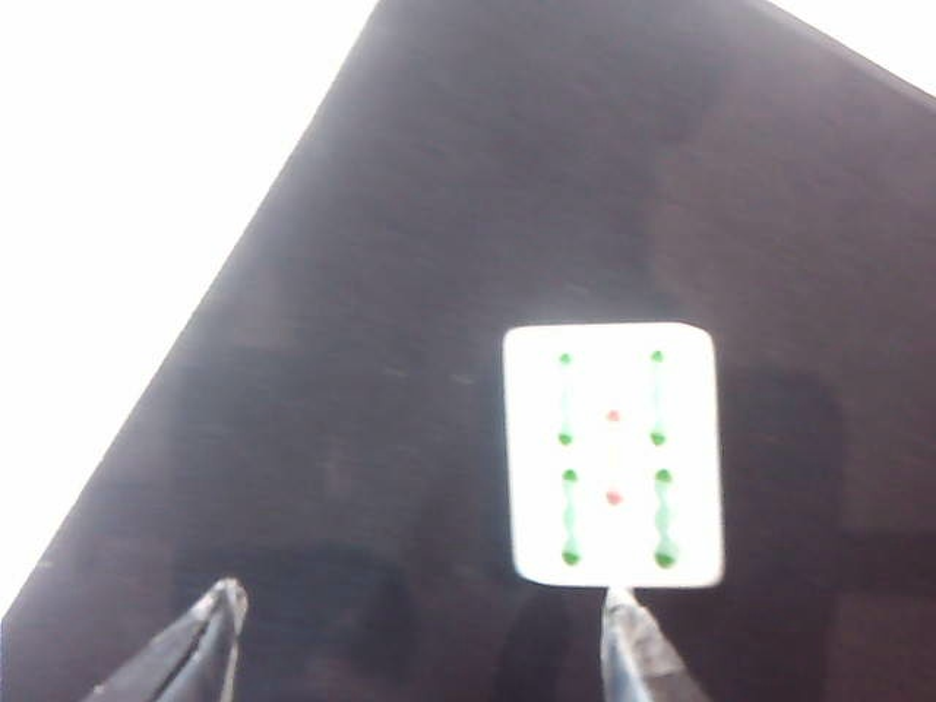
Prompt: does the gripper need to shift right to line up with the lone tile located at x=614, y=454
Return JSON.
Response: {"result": true}

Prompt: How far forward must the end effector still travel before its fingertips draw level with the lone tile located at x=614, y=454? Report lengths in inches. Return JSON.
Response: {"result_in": 1.1}

